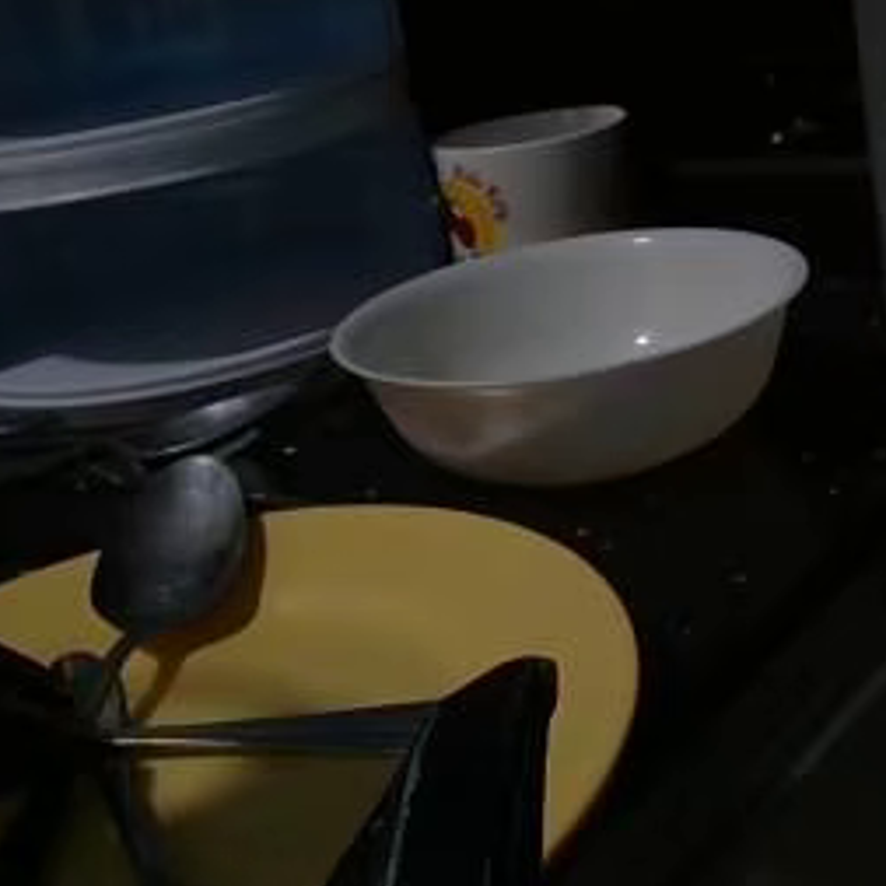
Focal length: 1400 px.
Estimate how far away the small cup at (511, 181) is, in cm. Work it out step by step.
Physical size ≈ 7.4 cm
Edge pixels: (446, 195), (621, 160)
Size in pixels = sqrt((621 - 446)^2 + (195 - 160)^2) = 178 px
Distance = focal length * physical size / size in pixels = 1400 * 7.4 / 178 = 58.2 cm
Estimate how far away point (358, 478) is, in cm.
46.0
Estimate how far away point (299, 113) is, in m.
0.557
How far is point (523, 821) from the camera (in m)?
0.087
